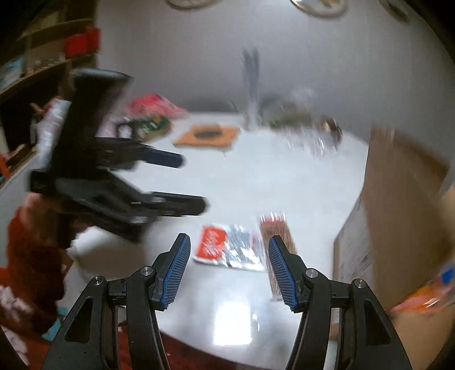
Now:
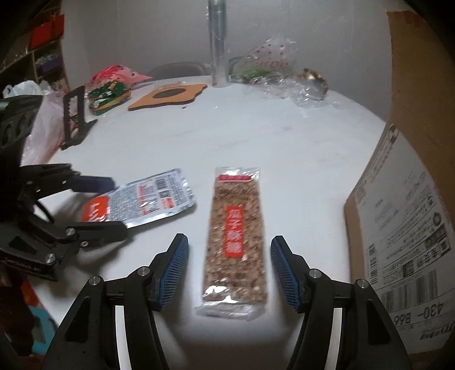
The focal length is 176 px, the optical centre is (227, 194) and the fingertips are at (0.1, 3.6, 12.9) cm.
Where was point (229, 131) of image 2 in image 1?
[260, 180]
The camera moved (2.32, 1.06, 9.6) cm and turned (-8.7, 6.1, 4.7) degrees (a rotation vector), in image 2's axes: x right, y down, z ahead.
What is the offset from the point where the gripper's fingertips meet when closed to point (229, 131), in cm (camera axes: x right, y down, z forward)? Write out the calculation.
In image 1: (260, 180)
Lens distortion: too large to triangulate
Estimated depth ≈ 25.3 cm
Right of the camera ≈ 0.3 cm
Down from the camera ≈ -9.5 cm
From the fingertips = (right, down, depth) − fingertips = (0.3, -9.5, 25.3) − (0.1, 3.6, 12.9) = (0.2, -13.1, 12.4) cm
Between the fingers? no
